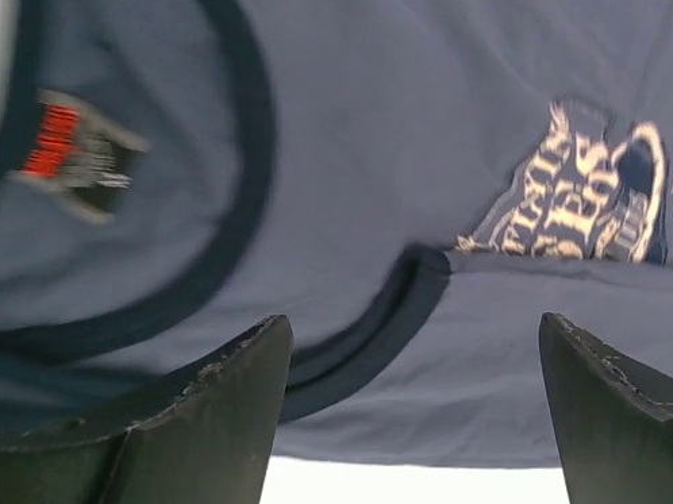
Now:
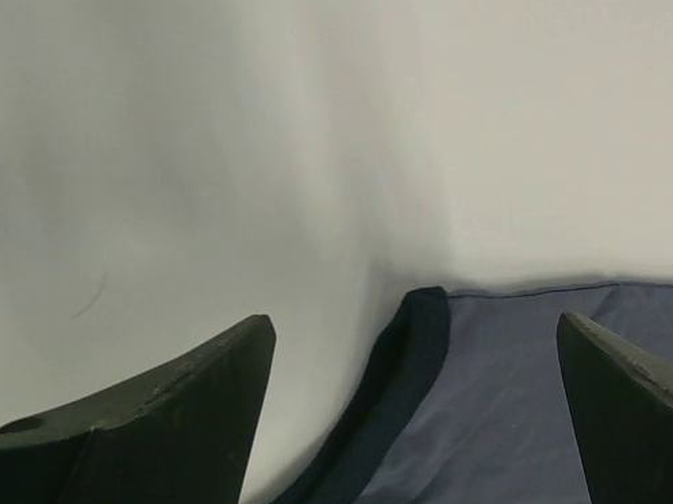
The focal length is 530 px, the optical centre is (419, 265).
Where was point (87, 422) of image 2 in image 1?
on the gripper
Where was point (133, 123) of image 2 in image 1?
out of view
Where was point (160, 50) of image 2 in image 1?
out of view
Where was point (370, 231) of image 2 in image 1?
out of view
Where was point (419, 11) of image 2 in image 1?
out of view
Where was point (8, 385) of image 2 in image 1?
out of view
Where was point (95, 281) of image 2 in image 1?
out of view
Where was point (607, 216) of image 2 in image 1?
out of view
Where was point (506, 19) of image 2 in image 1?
out of view
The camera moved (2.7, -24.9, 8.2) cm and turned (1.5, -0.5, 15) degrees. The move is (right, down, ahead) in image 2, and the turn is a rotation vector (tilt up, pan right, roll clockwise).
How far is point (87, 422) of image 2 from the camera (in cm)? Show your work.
Same point in image 1: it moves with the camera, so can't triangulate
Depth by eye ≈ 7.6 cm
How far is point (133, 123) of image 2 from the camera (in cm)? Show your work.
Same point in image 1: out of view, so can't triangulate
Depth by eye ≈ 15.9 cm
